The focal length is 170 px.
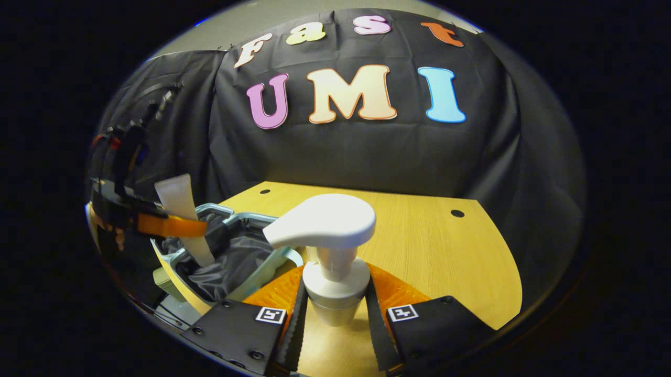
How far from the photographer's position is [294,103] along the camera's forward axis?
2.165 feet

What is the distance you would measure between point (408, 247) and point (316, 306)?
35.0 centimetres

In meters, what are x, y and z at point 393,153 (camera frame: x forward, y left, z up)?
(0.645, -0.240, 0.188)

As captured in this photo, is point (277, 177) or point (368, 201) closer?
point (368, 201)

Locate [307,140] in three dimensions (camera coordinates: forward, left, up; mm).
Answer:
(733, 129, 276)

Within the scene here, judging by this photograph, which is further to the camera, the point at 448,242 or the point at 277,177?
the point at 277,177

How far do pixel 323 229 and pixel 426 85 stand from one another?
756 millimetres

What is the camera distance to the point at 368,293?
0.324 ft

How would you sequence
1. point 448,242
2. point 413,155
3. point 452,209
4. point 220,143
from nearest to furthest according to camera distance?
point 448,242
point 452,209
point 413,155
point 220,143

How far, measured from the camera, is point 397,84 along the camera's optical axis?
0.516m

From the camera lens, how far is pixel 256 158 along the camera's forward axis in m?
0.856

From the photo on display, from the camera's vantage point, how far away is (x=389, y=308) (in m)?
0.067

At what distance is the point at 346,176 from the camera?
76.3 centimetres

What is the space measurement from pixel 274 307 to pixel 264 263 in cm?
24.4

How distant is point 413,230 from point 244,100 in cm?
108.1

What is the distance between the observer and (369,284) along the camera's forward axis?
106 mm

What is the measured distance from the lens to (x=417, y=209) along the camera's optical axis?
1.852 ft

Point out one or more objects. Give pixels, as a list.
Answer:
- tube (177, 195)
